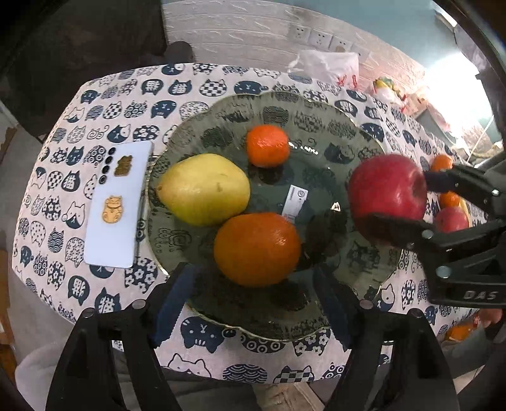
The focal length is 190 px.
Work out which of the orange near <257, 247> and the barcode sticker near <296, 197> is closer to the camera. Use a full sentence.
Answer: Weighing the orange near <257, 247> against the barcode sticker near <296, 197> for camera distance, the nearer is the orange.
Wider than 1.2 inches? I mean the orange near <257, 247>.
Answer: Yep.
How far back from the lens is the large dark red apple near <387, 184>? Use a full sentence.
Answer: In camera coordinates, the large dark red apple near <387, 184> has a depth of 0.105 meters.
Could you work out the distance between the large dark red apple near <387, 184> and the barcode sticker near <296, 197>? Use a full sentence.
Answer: Going straight from the large dark red apple near <387, 184> to the barcode sticker near <296, 197> covers 0.109 meters.
